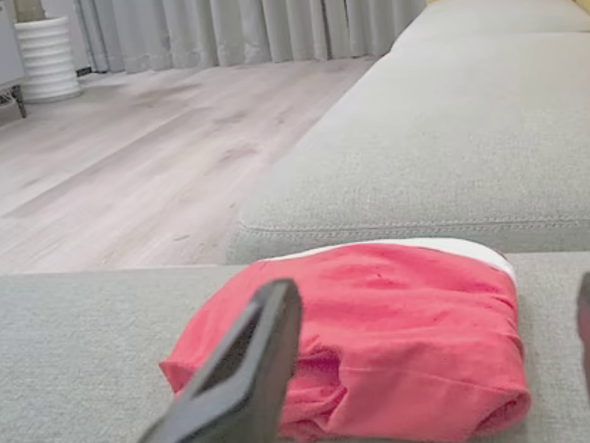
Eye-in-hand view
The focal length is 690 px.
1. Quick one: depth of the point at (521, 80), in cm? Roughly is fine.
The camera is 102 centimetres from the point at (521, 80).
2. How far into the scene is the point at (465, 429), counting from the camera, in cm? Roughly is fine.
26 centimetres.
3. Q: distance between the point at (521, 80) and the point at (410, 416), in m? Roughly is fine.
I'd say 0.86 metres.
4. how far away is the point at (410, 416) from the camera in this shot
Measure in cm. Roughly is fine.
26 centimetres or so.
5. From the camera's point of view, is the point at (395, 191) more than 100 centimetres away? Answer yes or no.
no
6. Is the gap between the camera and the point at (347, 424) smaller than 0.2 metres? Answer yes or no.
no
